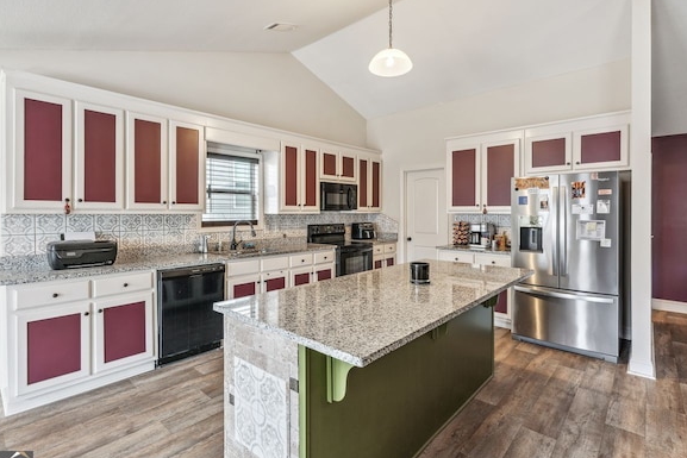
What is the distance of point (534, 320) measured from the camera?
3709 mm

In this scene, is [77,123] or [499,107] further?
[499,107]

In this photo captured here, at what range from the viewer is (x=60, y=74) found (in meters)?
2.92

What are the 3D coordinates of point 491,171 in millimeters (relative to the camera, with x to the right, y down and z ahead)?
(1760, -685, 4340)

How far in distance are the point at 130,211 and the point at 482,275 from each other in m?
2.89

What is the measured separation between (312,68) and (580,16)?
3.17m

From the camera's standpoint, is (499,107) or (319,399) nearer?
(319,399)

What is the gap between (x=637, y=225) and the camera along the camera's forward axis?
304 centimetres

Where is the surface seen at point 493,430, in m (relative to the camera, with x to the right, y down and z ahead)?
(0.93, 1.25, 2.29)

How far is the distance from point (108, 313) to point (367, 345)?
8.04ft

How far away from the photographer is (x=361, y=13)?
3.66m

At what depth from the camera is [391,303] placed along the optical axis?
69.4 inches

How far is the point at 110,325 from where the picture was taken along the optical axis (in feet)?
9.15

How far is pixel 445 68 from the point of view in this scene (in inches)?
177

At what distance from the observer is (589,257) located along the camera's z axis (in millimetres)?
3409

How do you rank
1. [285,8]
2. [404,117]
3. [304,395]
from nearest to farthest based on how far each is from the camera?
[304,395] → [285,8] → [404,117]

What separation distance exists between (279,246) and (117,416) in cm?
258

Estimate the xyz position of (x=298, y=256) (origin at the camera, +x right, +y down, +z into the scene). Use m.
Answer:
(-0.53, 0.32, 4.22)

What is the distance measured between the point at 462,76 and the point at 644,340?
11.1 ft

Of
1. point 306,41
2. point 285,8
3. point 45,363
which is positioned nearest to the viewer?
point 45,363

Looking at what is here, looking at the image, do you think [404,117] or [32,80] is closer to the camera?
[32,80]

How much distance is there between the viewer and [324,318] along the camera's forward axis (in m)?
1.53

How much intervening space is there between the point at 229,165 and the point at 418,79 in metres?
2.72
